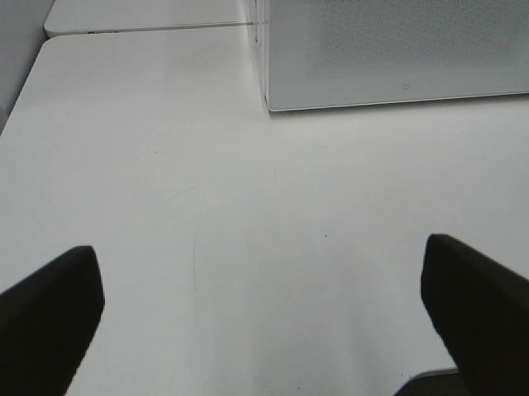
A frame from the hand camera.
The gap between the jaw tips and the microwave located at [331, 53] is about 397 mm.
